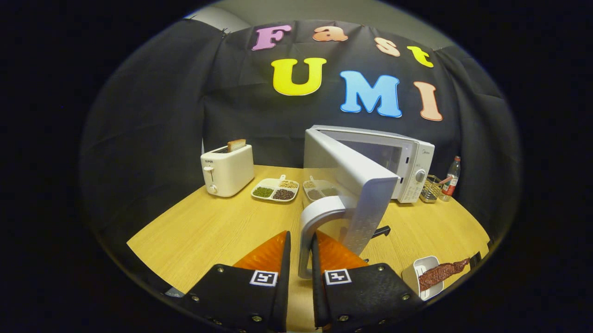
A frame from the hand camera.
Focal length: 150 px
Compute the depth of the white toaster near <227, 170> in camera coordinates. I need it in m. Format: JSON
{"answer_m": 0.433}
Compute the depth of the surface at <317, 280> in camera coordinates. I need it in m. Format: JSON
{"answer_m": 0.064}
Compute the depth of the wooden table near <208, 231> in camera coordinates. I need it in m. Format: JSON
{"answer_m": 0.310}
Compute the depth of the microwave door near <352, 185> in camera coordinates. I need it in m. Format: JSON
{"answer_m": 0.107}
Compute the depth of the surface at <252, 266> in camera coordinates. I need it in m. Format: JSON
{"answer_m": 0.078}
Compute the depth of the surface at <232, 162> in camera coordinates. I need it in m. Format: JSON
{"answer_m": 0.450}
